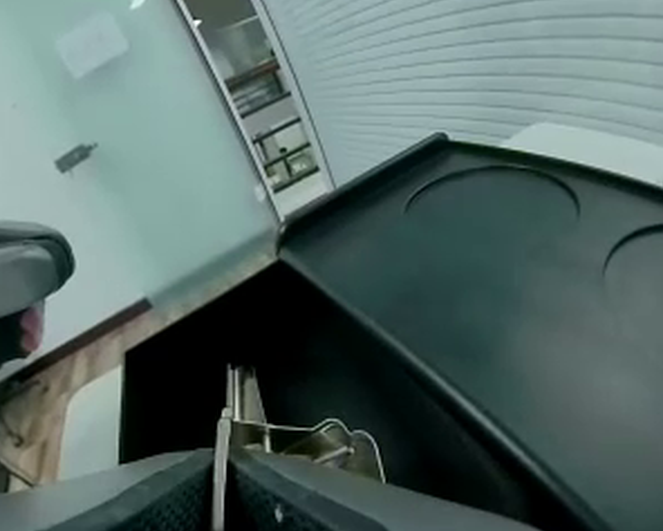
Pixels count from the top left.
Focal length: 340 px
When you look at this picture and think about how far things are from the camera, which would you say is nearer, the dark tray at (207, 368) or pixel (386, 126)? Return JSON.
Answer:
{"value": "dark tray at (207, 368)"}
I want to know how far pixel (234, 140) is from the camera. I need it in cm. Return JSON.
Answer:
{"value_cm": 183.1}
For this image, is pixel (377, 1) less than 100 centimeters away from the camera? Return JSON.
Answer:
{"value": true}
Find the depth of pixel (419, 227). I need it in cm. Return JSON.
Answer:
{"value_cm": 17.8}
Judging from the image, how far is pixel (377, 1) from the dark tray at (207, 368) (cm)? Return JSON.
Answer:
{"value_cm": 63.8}
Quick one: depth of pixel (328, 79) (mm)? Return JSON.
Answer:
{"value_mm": 795}
